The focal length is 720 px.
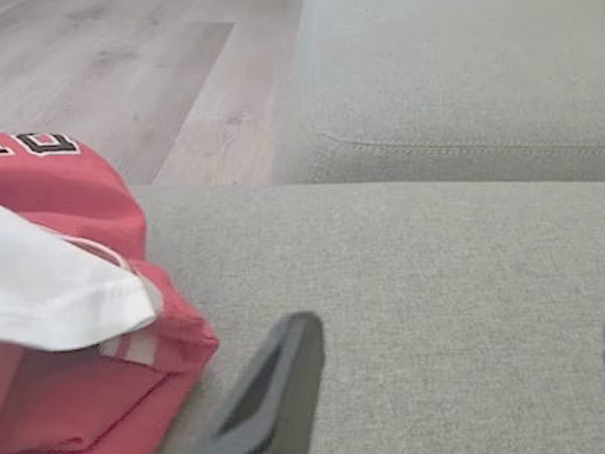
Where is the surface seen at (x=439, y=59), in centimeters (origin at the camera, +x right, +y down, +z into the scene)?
(14.5, -17.7, 75.5)

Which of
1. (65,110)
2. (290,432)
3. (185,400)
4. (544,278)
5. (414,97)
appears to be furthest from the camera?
(65,110)

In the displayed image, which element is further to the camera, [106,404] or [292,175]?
[292,175]

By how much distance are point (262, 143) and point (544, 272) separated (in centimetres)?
123.5

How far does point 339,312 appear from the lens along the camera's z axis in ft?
1.08

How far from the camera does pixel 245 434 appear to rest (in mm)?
84

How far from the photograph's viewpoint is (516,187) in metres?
0.47

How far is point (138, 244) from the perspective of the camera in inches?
12.96

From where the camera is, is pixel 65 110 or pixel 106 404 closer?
pixel 106 404

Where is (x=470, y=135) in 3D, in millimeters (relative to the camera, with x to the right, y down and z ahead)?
(151, -83, 638)

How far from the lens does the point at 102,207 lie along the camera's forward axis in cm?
33.4

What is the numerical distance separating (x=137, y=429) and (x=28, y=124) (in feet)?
4.92

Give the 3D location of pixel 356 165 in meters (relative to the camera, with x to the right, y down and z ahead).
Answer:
(0.049, -0.054, 0.643)

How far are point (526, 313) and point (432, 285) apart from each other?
0.05m

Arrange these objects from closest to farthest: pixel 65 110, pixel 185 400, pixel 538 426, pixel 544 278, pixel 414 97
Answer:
1. pixel 538 426
2. pixel 185 400
3. pixel 544 278
4. pixel 414 97
5. pixel 65 110

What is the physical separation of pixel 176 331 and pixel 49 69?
1.86 metres

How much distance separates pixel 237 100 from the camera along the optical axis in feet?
5.85

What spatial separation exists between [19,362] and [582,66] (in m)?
0.64

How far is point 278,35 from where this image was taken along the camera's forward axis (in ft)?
7.69

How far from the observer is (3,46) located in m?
2.18

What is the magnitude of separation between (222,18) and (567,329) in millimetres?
2378

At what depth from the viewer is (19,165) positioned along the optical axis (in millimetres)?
319

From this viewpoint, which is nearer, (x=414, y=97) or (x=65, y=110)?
(x=414, y=97)
